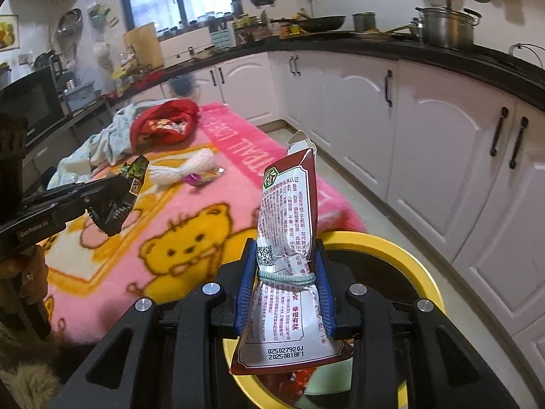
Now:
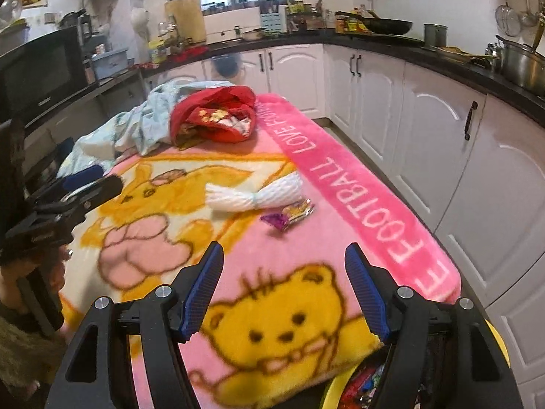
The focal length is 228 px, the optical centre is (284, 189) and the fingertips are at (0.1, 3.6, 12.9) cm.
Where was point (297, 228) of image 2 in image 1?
[210, 185]
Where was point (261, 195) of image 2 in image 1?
[184, 167]
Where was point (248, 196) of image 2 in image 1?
[177, 170]
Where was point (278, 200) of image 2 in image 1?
[196, 169]
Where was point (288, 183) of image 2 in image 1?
[201, 155]
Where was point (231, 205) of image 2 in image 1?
[165, 177]
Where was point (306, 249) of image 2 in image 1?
[213, 196]
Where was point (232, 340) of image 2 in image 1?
[157, 258]
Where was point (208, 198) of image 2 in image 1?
[150, 175]
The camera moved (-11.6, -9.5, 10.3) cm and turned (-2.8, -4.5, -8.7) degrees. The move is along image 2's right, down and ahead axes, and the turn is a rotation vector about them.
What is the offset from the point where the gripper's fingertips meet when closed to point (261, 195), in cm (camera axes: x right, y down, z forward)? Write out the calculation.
In image 1: (184, 167)
Lens distortion: too large to triangulate
Estimated depth: about 30.8 cm
Right of the camera = (x - centre x) * depth / focal length = (261 - 284) * 30.8 / 228 = -3.1 cm
Down from the camera = (y - centre y) * depth / focal length = (195 - 189) * 30.8 / 228 = 0.8 cm
Offset = (right, down, depth) - fingertips = (-3.1, 0.8, 30.8) - (0.1, 3.6, 12.9) = (-3.2, -2.8, 17.9) cm
Would the fingertips close on that exact spot? no
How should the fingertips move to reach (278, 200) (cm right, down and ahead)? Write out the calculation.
In image 1: (196, 169)
Lens distortion: too large to triangulate
Estimated depth: about 30.4 cm
Right of the camera = (x - centre x) * depth / focal length = (278 - 284) * 30.4 / 228 = -0.8 cm
Down from the camera = (y - centre y) * depth / focal length = (200 - 189) * 30.4 / 228 = 1.5 cm
Offset = (right, down, depth) - fingertips = (-0.8, 1.5, 30.4) - (0.1, 3.6, 12.9) = (-0.9, -2.1, 17.5) cm
Would the fingertips close on that exact spot? no
